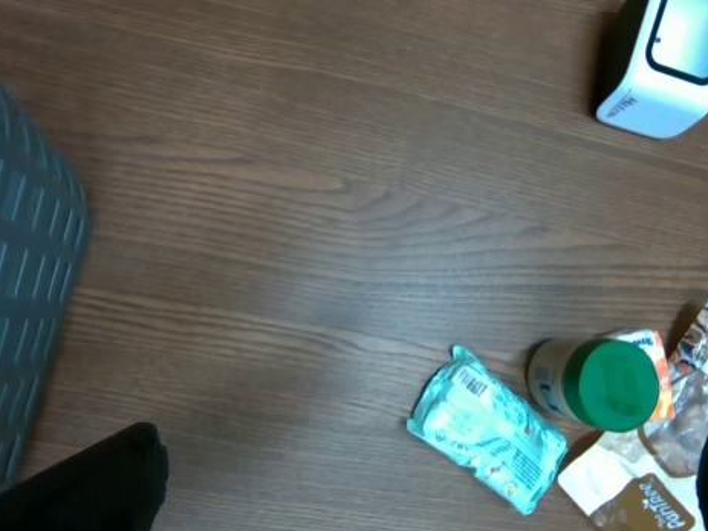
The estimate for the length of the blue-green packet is 12.0 cm.
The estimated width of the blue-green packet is 6.8 cm.
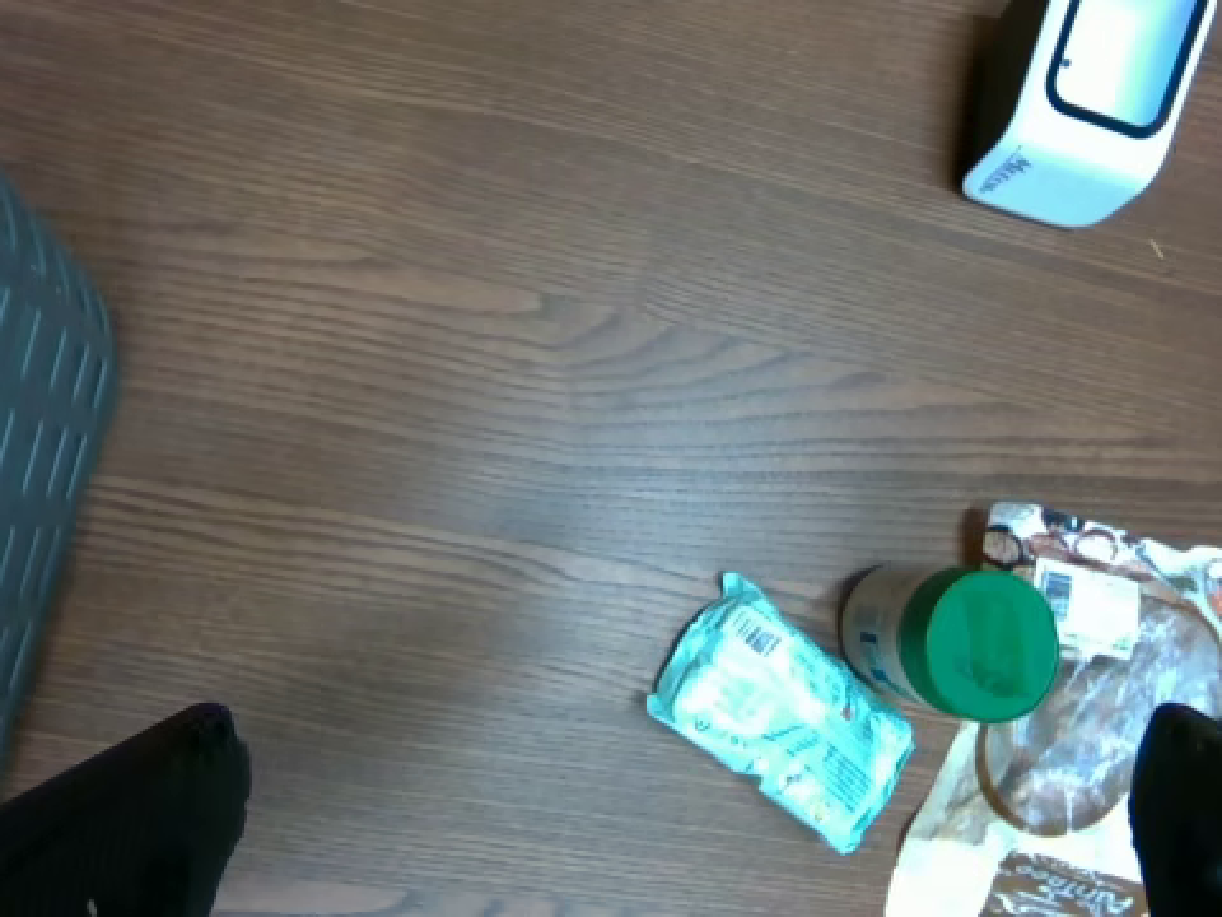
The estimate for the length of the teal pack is 12.1 cm.
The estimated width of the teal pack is 6.8 cm.
